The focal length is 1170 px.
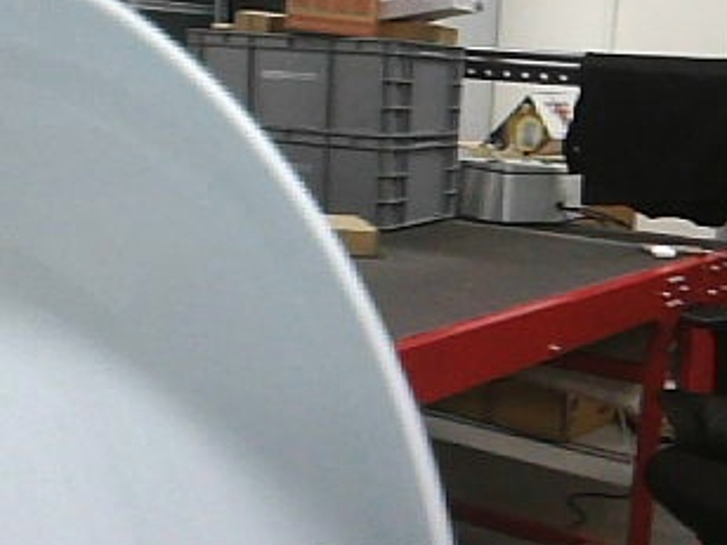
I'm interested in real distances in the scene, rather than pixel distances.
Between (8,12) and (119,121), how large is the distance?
18 millimetres

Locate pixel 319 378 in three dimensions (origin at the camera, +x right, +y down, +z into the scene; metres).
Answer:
(-0.005, 0.012, 0.129)

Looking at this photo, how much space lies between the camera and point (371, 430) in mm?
122

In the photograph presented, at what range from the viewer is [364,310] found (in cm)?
12.1

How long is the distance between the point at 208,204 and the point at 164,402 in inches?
1.03

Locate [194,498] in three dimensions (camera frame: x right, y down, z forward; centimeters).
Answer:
(-2.0, 2.7, 14.2)

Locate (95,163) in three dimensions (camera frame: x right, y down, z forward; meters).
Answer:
(-0.033, -0.013, 0.147)

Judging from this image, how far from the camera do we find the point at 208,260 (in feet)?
0.458

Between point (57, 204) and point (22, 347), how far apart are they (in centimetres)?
2.0

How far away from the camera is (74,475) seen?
15.0 centimetres

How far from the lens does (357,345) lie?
123 mm

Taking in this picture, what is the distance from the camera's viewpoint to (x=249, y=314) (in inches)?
5.38

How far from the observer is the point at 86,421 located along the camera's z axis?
5.93 inches

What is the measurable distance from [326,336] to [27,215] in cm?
4.9

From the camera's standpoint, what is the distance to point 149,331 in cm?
14.6

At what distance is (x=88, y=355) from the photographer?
0.496 feet

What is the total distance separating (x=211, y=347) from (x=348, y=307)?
0.026 metres
